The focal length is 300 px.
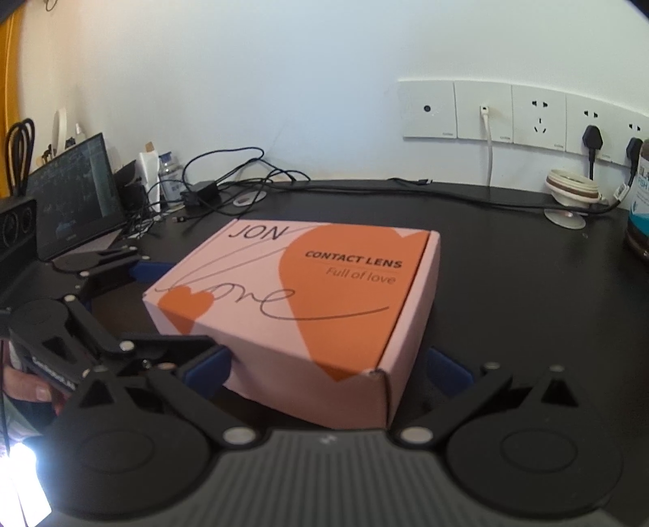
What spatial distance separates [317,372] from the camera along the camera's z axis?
11.6cm

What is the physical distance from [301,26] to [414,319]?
0.50 m

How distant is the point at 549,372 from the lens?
0.07 metres

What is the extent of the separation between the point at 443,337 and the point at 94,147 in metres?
0.75

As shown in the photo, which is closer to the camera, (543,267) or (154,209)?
(543,267)

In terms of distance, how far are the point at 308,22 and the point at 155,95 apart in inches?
18.19

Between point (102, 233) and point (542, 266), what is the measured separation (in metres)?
0.81

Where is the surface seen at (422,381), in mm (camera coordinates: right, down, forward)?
(56, 61, 162)

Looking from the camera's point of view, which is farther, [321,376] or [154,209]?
[154,209]

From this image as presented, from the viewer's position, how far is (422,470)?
43 millimetres

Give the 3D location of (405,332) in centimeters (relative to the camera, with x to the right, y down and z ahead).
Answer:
(3.1, 2.2, 11.5)

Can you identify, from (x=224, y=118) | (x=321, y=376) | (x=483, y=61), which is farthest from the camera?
(x=224, y=118)

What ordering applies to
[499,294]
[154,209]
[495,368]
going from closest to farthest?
[495,368]
[499,294]
[154,209]

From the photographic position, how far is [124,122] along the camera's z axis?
0.67 meters

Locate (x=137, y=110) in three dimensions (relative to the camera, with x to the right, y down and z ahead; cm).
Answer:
(-52.9, -46.8, 62.3)

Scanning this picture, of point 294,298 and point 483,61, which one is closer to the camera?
point 294,298

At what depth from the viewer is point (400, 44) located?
1.079ft

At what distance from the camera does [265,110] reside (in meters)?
0.49

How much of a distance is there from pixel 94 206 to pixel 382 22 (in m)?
0.70

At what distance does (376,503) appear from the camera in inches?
1.46

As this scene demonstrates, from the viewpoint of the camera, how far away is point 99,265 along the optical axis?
18.0 cm

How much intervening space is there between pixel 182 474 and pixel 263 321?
0.10 m

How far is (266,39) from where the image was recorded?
15.73 inches
